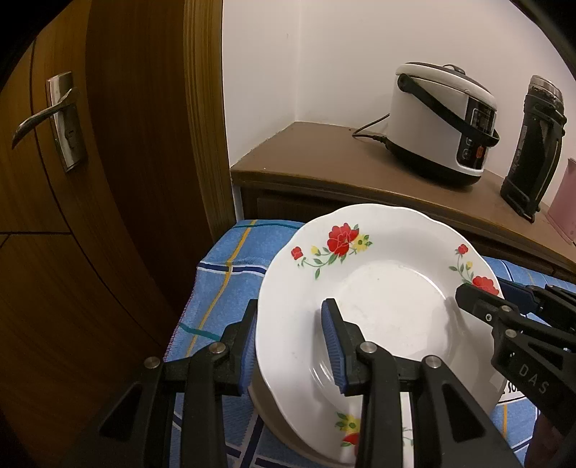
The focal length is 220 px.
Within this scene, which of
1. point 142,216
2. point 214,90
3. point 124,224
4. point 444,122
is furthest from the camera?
point 124,224

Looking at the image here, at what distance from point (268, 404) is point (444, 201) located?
0.327m

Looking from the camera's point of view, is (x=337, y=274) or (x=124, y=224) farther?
(x=124, y=224)

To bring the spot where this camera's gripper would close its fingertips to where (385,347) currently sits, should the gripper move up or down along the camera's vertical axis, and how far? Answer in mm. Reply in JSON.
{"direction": "down", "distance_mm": 26}

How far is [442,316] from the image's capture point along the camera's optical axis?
127 mm

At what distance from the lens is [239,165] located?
30.7cm

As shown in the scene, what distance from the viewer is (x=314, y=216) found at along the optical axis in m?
0.320

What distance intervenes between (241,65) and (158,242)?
31.0 centimetres

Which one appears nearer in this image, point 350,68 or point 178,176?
point 178,176

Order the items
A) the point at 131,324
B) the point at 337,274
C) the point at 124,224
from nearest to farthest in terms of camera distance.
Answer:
the point at 337,274 < the point at 124,224 < the point at 131,324

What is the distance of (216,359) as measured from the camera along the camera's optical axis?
0.224 feet

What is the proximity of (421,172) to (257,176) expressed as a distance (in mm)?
277

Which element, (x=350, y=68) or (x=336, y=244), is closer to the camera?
(x=336, y=244)

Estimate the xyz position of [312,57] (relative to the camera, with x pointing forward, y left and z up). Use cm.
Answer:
(44.6, -6.1, 53.1)

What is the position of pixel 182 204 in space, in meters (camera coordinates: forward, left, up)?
(0.258, 0.140, 0.056)

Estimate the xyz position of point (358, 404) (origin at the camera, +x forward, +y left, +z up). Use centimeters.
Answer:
(9.1, -3.6, -8.2)

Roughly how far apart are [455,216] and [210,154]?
0.339m

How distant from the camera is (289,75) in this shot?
0.427 meters

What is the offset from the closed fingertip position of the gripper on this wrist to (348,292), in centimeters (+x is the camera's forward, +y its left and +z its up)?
(1.1, -3.9, 0.5)

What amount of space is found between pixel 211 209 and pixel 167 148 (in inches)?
3.85

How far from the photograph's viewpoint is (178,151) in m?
0.207

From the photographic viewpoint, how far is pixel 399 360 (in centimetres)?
6.8

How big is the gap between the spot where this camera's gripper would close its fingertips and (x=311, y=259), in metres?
0.031

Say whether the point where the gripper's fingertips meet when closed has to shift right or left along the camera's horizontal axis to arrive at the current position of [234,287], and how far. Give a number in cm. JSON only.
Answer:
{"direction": "left", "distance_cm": 5.4}

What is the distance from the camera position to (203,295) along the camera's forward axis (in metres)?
0.221

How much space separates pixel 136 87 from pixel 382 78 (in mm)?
589

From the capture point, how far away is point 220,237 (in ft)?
0.994
